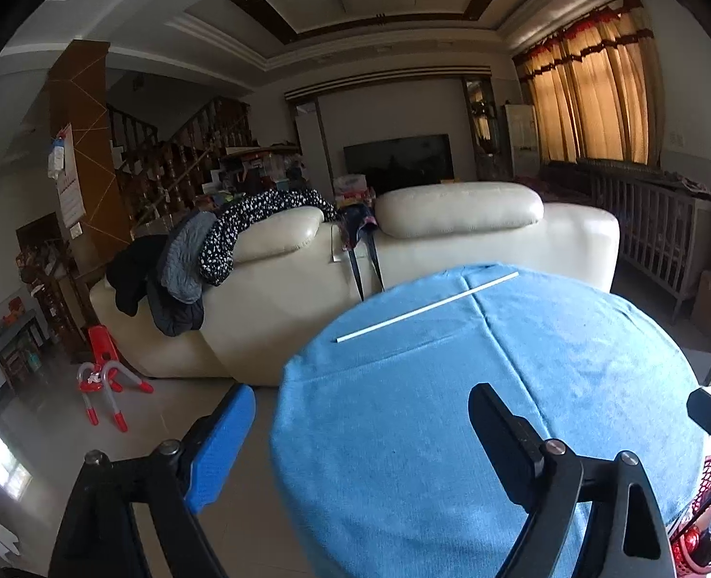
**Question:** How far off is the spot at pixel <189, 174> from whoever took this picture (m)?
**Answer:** 2.825 m

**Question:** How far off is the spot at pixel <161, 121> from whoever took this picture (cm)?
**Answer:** 362.1 cm

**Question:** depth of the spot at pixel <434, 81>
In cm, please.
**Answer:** 383.8 cm

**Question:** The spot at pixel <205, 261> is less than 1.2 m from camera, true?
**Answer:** yes

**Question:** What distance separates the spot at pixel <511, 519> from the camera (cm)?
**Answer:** 22.9 cm

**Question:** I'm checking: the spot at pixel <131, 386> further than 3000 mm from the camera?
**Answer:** no

